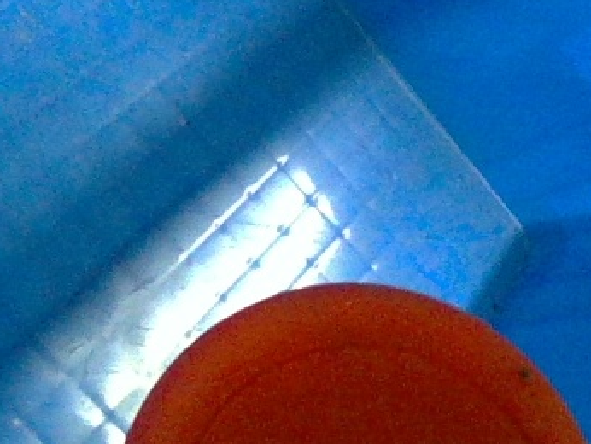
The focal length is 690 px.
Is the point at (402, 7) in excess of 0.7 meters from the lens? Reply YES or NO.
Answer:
NO.
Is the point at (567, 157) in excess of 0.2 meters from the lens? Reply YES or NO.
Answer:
YES.
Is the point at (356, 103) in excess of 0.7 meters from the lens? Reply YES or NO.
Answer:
NO.
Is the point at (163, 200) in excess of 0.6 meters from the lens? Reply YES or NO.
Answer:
NO.
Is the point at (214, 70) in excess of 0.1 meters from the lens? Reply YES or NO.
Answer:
YES.
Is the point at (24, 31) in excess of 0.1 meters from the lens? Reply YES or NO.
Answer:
YES.
